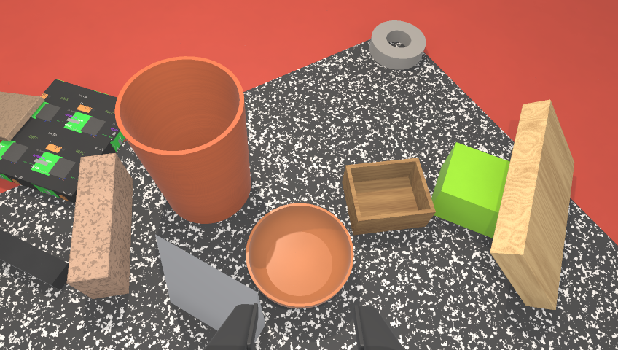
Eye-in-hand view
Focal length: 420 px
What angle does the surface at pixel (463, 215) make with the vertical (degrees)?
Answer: 0 degrees
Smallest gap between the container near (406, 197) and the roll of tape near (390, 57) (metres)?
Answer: 0.155 m
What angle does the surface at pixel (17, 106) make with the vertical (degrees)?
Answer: 75 degrees
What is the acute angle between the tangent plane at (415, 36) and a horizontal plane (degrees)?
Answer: 0 degrees
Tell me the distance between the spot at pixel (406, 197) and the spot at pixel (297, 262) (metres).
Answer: 0.134 m
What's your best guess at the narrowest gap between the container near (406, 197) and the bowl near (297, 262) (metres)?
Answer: 0.015 m
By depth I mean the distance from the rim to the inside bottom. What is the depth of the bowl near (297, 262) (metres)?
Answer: 0.030 m
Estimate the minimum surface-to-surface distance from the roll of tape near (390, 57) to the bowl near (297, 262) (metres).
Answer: 0.236 m
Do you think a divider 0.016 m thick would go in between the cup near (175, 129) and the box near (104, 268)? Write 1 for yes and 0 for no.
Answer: 1
